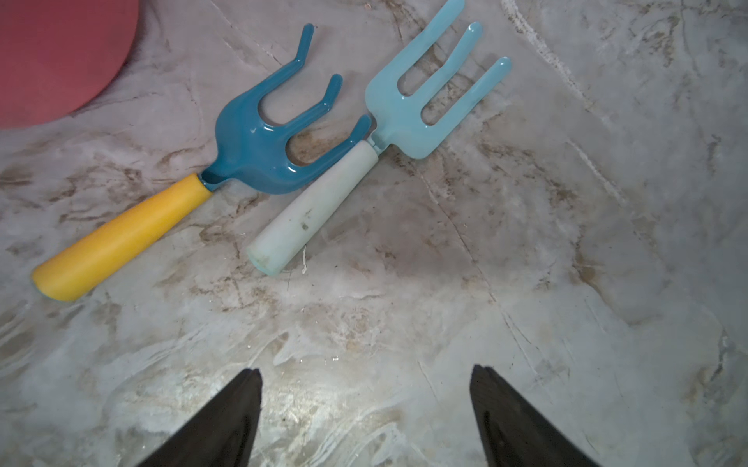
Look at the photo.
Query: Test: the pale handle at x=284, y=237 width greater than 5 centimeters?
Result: No.
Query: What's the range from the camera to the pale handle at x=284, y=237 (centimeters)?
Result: I'd say 16.1 centimeters.
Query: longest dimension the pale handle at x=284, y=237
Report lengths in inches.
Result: 4.0 inches end to end.
